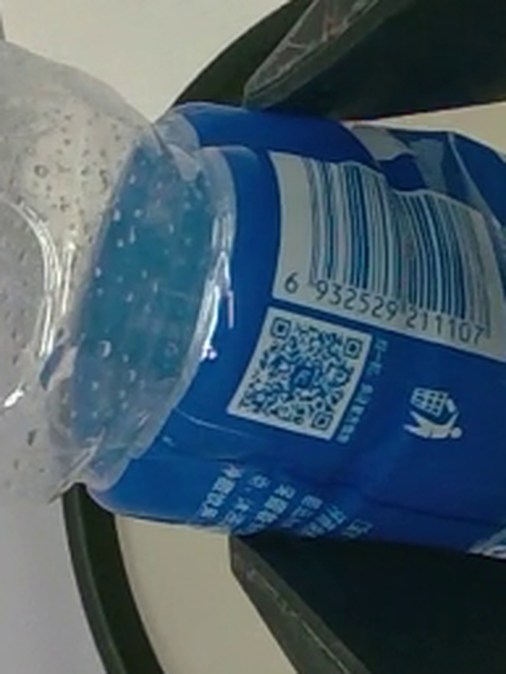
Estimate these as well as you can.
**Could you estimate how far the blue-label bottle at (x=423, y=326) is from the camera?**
Approx. 127 mm.

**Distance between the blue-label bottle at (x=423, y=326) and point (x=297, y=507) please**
Approx. 28 mm.

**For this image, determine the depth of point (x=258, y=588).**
Approx. 136 mm.

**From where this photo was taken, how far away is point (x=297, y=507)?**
Approx. 132 mm.

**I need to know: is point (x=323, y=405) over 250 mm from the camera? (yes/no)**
No.

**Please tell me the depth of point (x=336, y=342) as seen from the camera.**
Approx. 122 mm.

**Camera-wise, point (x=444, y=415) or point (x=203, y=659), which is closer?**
Point (x=444, y=415).

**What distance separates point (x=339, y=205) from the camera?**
Approx. 126 mm.

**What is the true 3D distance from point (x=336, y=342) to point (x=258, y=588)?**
Approx. 36 mm.

